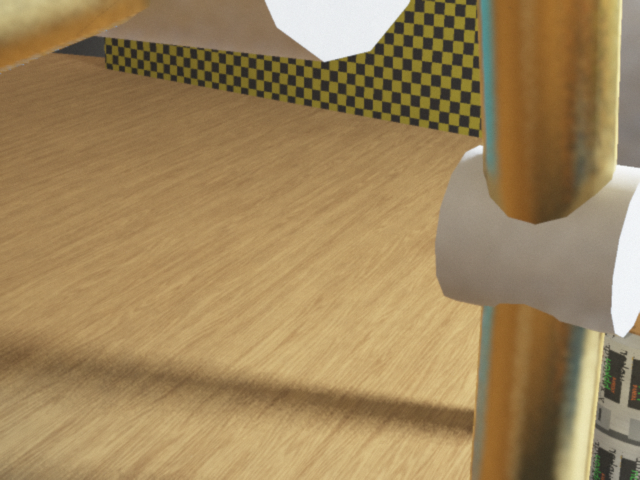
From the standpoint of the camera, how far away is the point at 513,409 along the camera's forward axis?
0.472 meters

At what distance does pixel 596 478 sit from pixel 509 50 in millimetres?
267

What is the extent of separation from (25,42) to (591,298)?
0.326 m

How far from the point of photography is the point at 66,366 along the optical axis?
2261 mm

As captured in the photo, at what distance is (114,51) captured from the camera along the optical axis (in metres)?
5.581

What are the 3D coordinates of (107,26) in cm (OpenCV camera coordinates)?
(-3.3, -3.3, 17.0)

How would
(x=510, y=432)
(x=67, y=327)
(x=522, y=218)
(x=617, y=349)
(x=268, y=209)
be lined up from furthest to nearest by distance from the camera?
(x=268, y=209) → (x=67, y=327) → (x=617, y=349) → (x=510, y=432) → (x=522, y=218)

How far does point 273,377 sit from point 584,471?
1760 mm

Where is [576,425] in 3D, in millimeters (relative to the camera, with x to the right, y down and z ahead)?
(111, 80, 475)

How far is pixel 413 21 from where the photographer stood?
14.373 ft

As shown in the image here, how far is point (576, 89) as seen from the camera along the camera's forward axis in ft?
1.341

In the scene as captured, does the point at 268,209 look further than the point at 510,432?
Yes

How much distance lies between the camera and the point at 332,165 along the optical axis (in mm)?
3859

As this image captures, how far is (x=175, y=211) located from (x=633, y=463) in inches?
110.99

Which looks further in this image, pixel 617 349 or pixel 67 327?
pixel 67 327

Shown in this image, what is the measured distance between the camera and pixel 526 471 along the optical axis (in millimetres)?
479

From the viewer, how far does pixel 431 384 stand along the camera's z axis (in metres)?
2.211

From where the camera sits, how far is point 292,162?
12.759ft

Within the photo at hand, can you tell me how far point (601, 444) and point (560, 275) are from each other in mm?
166

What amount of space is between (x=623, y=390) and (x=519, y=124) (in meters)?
0.191

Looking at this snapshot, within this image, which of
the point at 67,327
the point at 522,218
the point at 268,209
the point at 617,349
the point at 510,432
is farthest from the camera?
the point at 268,209

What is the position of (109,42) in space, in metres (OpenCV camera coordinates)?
(-1.071, -1.005, 5.589)
